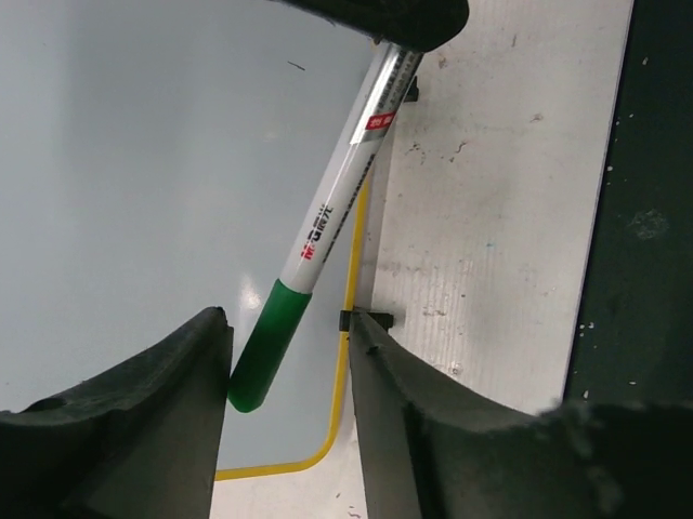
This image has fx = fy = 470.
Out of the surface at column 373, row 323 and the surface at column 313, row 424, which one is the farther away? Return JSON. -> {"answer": "surface at column 313, row 424"}
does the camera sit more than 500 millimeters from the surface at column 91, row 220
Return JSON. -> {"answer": false}
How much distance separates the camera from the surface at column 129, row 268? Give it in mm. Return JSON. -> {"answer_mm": 204}
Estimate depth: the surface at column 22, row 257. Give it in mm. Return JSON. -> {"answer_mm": 183}
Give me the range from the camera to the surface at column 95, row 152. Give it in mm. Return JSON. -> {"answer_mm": 206}
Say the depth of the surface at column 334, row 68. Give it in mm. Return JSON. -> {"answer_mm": 281}
